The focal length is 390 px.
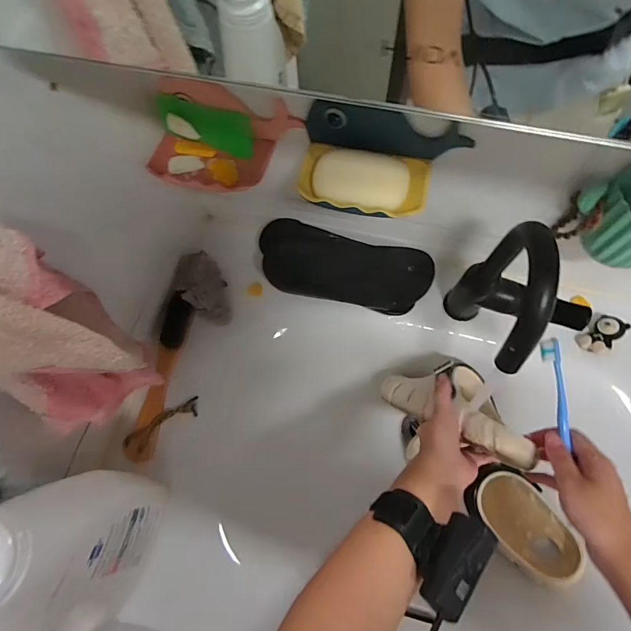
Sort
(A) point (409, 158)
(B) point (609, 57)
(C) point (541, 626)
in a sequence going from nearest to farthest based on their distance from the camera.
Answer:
(A) point (409, 158), (C) point (541, 626), (B) point (609, 57)

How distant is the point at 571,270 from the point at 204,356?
54.1cm

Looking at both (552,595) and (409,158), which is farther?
(552,595)

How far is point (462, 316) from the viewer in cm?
53.1

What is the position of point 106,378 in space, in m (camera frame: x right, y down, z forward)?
(-0.202, 0.061, 0.380)

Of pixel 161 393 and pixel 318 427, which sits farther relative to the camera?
pixel 318 427

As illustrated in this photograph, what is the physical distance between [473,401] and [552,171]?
275 millimetres

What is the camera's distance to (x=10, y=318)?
24.4cm

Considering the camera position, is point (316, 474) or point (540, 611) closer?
point (540, 611)

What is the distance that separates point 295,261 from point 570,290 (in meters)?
0.398

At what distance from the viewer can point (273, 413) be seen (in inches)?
25.11

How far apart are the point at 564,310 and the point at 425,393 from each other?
0.184m

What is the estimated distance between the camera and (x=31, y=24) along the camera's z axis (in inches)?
10.97

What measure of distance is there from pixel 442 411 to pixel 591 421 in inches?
11.20

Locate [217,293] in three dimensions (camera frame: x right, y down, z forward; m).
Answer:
(-0.140, -0.032, 0.558)

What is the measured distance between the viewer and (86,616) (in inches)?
14.56

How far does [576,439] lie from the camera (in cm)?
37.5

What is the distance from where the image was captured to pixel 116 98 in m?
0.369

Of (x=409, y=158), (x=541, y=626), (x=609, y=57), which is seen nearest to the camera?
(x=409, y=158)

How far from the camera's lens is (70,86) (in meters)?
0.320

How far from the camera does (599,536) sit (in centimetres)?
30.5

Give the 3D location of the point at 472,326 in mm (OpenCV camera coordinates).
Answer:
(220, 15, 542)

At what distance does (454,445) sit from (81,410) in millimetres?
359
